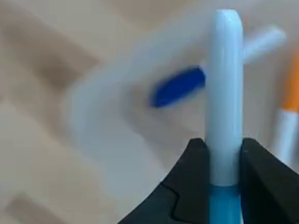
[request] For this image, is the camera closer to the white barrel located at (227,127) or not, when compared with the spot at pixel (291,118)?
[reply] Yes.
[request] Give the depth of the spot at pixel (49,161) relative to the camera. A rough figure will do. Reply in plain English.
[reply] The spot at pixel (49,161) appears at a camera distance of 23cm.
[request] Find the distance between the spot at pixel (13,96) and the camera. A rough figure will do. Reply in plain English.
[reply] In camera coordinates, the spot at pixel (13,96) has a depth of 23cm.
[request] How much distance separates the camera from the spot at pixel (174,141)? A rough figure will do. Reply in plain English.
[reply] The range from the camera to the spot at pixel (174,141) is 22cm.
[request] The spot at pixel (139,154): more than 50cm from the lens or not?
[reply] No.
